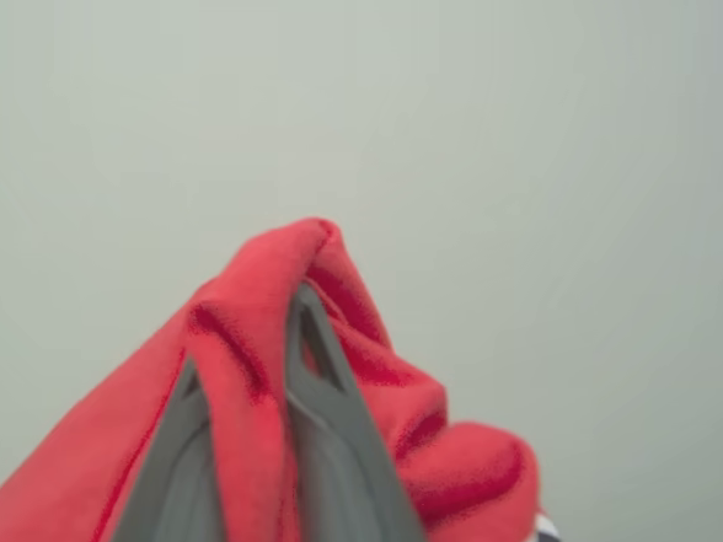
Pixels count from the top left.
What is the Euclidean distance between pixel (617, 70) and pixel (487, 215)? [m] A rough figure will do. Format: JSON
Answer:
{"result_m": 0.14}
What's the camera's distance to pixel (419, 90)? [m] A rough figure will do. Format: JSON
Answer:
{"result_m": 0.47}
What is the depth value of pixel (487, 215)? [m] A rough figure will do. Format: JSON
Answer:
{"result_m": 0.49}
What's the z-distance of pixel (617, 70) from the camera? [m] A rough figure will do. Format: JSON
Answer:
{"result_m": 0.48}
What's the distance to pixel (643, 522) from the camera position? [m] A rough figure will do. Format: JSON
Answer:
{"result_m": 0.55}
